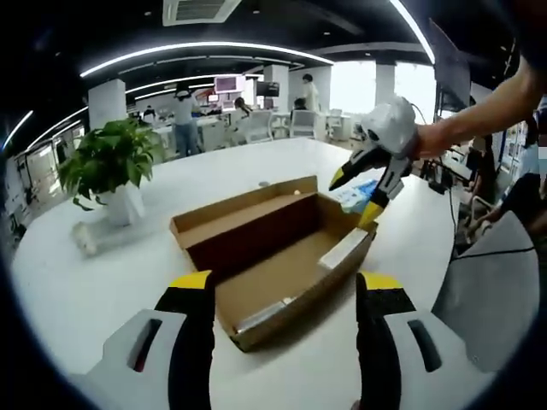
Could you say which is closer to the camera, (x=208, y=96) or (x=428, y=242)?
(x=428, y=242)

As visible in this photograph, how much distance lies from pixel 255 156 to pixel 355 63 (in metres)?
5.670

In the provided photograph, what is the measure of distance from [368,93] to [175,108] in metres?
4.901

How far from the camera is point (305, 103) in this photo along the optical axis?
326.8 cm

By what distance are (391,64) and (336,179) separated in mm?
5684

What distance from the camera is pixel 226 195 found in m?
0.556

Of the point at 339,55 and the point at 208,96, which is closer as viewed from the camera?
the point at 339,55

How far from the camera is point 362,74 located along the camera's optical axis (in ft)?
13.484

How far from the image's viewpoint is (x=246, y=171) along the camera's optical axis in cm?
73.4

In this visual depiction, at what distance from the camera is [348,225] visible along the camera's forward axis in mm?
349

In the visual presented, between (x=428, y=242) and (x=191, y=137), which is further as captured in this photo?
(x=191, y=137)

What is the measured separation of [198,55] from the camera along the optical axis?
3572mm

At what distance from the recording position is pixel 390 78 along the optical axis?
3.576 m

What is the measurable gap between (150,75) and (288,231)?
663.0 cm

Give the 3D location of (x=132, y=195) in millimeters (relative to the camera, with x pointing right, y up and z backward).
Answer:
(-428, 10, -394)

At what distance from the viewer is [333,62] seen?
461.6cm

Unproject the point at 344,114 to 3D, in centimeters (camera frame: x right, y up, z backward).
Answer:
(185.1, 244.9, -468.1)
